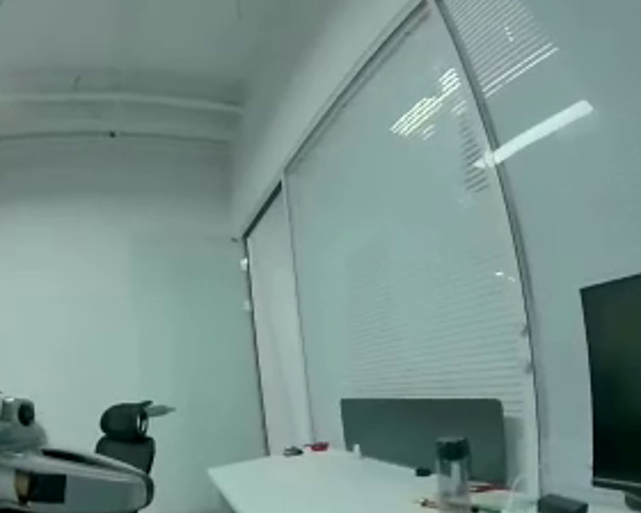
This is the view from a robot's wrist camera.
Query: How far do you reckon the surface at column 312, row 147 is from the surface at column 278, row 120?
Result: about 2.0 ft
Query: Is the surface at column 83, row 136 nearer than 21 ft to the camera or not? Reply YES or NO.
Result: YES
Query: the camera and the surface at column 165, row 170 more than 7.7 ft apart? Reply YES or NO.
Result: YES
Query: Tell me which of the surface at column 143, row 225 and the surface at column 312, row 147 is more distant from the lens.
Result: the surface at column 143, row 225
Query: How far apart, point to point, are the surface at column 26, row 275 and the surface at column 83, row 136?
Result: about 4.5 ft
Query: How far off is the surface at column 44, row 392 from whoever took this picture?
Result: about 6.5 ft
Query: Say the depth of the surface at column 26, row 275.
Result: about 7.4 ft
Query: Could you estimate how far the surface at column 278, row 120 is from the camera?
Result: about 8.1 ft
